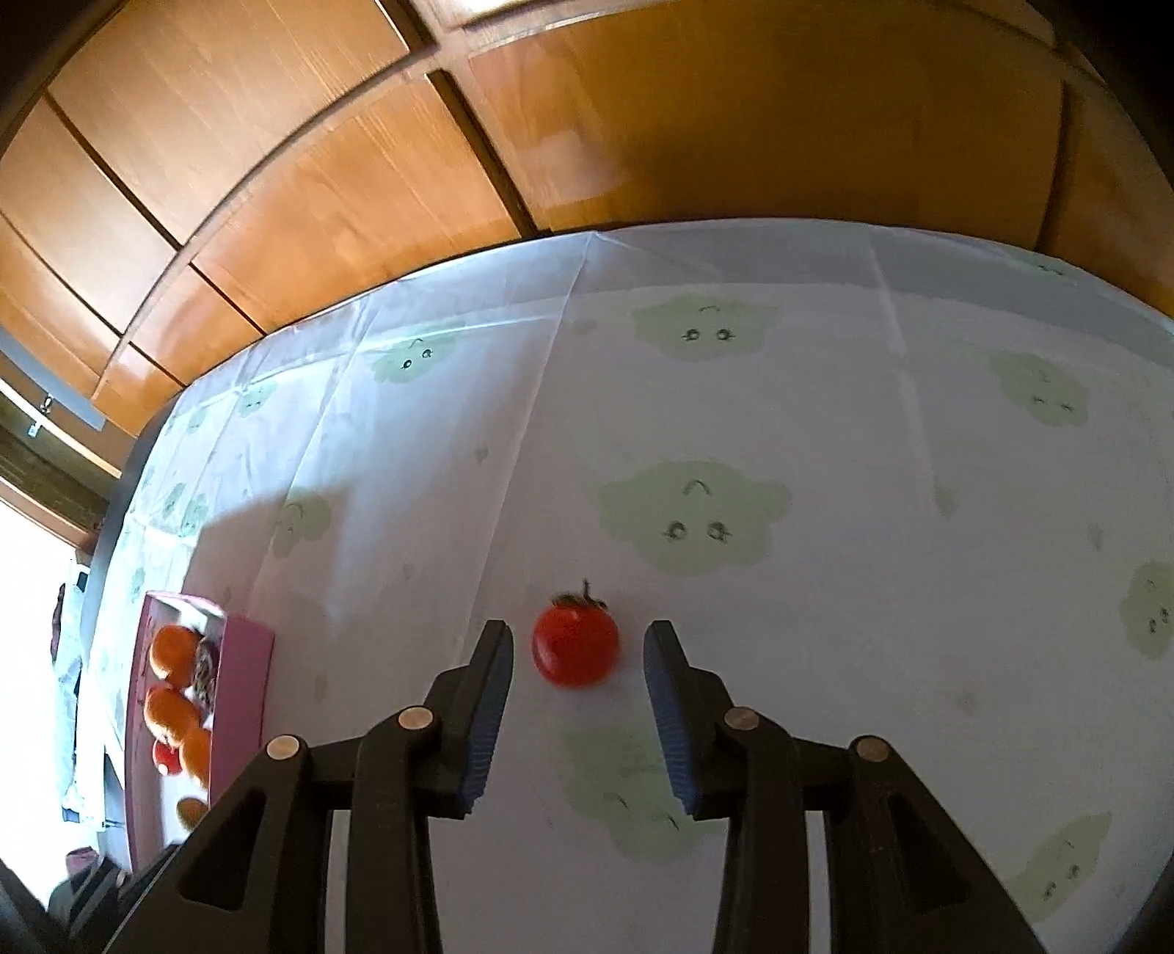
Prompt: I'd like the distance from the camera to the red tomato at x=574, y=644. Answer in centimeters. Roughly is fine.
Response: 13cm

Prompt: Tell me the width of the red tomato at x=574, y=644 in the real world. Answer in centimeters. Roughly is fine.
Response: 3cm

Prompt: How far into the scene is the white tablecloth at x=843, y=456, counting from the camera in centimeters? Roughly is fine.
Response: 14cm

